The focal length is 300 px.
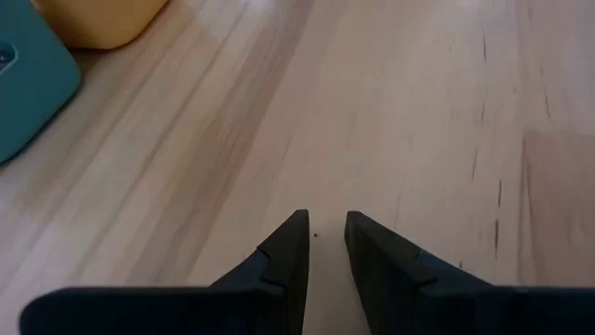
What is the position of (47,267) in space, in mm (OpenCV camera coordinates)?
(-110, 42, 130)

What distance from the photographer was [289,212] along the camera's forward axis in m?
0.120

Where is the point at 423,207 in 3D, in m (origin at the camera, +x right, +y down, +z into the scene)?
(0.045, 0.013, 0.110)

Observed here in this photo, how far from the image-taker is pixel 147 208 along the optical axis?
136 mm

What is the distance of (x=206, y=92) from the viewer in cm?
16.9

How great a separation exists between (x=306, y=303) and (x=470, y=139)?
90mm

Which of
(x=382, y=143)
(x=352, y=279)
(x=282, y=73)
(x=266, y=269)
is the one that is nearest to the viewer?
(x=266, y=269)

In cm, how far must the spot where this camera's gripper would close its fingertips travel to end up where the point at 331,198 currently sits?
1.3

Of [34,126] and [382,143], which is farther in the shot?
[34,126]

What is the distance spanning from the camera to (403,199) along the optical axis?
0.113 metres

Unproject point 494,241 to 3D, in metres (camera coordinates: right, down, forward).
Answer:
(0.065, 0.023, 0.099)

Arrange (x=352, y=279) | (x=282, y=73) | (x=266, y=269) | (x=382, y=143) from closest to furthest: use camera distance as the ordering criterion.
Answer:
(x=266, y=269), (x=352, y=279), (x=382, y=143), (x=282, y=73)

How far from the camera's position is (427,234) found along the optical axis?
105 millimetres

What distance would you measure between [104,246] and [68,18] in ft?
0.492

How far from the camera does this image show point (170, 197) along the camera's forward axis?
13.6cm

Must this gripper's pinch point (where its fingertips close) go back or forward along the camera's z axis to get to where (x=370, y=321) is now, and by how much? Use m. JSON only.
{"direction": "back", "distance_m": 0.026}

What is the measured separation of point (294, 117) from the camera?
146mm

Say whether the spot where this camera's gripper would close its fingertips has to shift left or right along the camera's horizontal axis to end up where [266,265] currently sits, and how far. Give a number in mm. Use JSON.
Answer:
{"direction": "left", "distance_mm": 17}

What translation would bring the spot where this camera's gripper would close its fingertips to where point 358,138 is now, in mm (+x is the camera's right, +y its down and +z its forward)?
(16, -33, 23)

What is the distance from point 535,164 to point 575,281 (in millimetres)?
41

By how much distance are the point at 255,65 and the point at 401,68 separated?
80 mm

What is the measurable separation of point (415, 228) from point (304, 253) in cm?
4.6

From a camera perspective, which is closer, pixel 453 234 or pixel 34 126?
pixel 453 234

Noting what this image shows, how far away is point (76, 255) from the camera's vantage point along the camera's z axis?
0.429 ft

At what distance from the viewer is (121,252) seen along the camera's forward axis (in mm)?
127

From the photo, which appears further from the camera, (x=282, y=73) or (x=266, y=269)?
(x=282, y=73)

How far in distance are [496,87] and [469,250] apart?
3.00 inches
